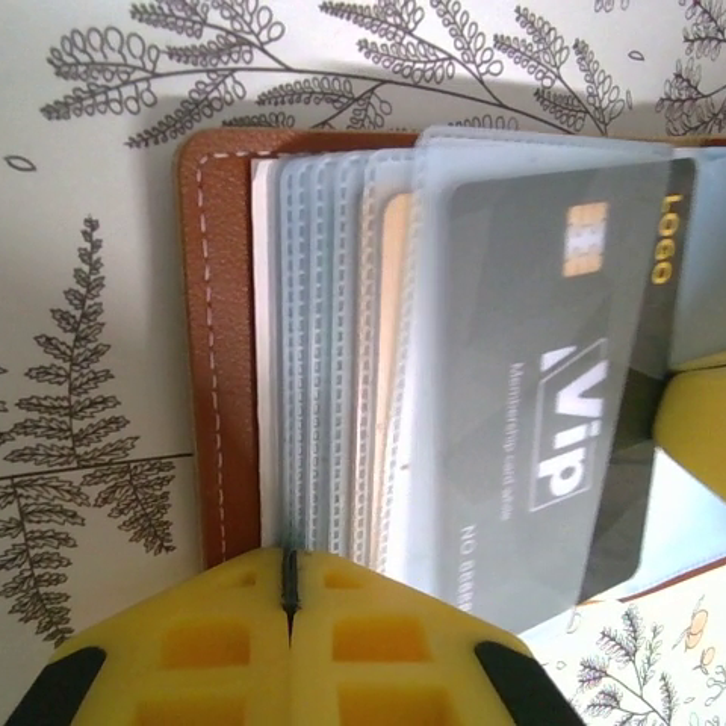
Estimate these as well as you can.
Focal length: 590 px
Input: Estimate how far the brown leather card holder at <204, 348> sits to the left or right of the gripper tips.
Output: left by 1.2cm
